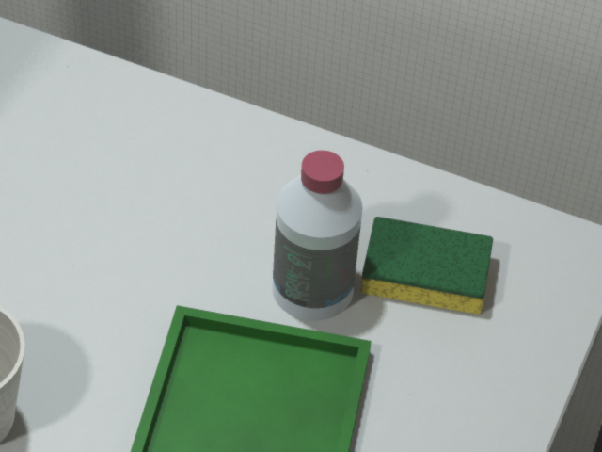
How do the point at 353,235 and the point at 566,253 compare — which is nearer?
the point at 353,235

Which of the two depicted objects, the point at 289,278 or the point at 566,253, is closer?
the point at 289,278

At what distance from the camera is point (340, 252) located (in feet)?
3.870

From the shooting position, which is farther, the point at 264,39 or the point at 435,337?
the point at 264,39

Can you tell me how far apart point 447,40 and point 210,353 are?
41.4 centimetres

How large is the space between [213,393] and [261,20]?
1.563 feet

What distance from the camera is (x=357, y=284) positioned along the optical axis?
4.124ft

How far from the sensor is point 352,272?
121.5 centimetres

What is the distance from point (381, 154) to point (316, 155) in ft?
0.662

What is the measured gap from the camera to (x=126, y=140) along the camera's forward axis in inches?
53.04

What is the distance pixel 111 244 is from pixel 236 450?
0.704 ft

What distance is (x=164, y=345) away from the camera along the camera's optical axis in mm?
1192

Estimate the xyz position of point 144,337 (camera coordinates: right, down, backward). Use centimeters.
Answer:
(-11.6, 8.2, -121.4)

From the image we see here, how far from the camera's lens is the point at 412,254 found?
4.089 ft

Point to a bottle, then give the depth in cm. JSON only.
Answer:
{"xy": [316, 240], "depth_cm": 116.4}

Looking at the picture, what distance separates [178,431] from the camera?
1.156 meters

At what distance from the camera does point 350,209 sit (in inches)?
45.95

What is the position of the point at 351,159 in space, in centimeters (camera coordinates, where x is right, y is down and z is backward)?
(4.1, -5.4, -134.5)
